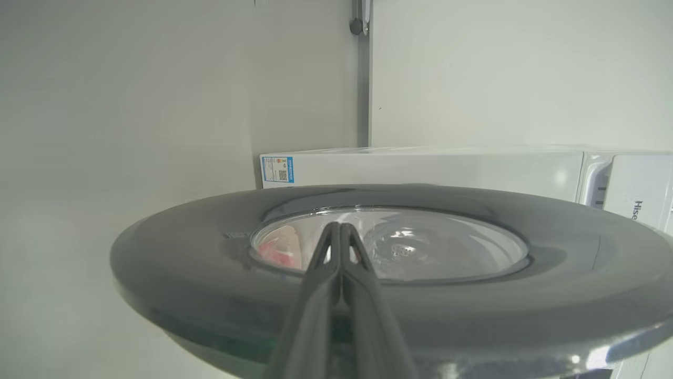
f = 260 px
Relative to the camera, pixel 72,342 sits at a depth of 359 mm.
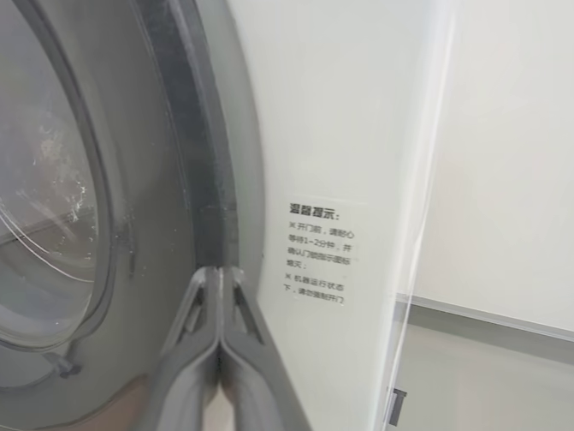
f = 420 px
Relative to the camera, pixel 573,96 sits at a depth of 691 mm.
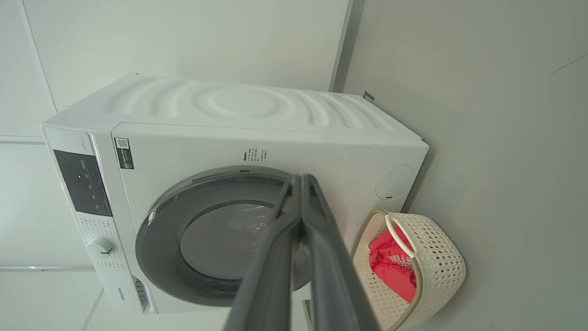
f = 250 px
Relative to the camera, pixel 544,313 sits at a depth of 332 mm.
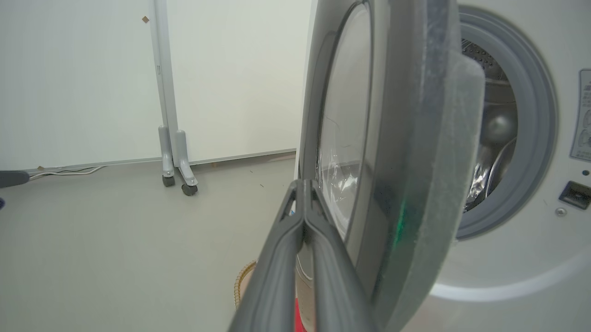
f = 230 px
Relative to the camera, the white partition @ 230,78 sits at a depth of 1042 mm.
